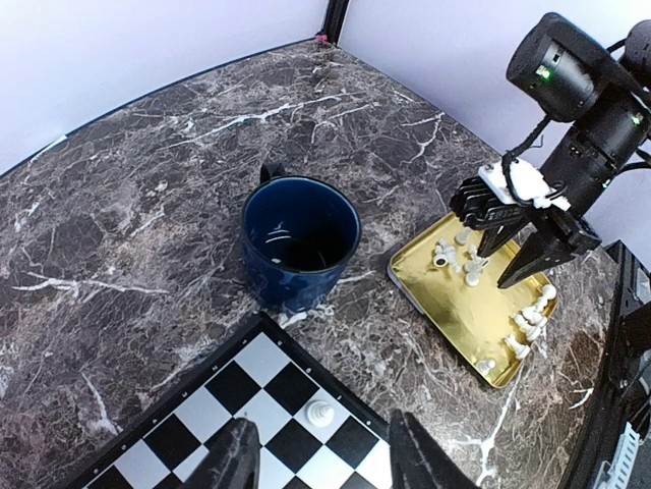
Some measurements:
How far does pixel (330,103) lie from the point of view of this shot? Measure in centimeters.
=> 49.1 cm
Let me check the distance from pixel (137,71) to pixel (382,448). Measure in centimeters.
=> 54.3 cm
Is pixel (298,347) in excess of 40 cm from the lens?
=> No
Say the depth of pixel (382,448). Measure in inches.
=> 9.3 in
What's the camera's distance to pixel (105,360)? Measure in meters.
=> 0.245 m
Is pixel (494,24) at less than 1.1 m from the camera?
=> Yes
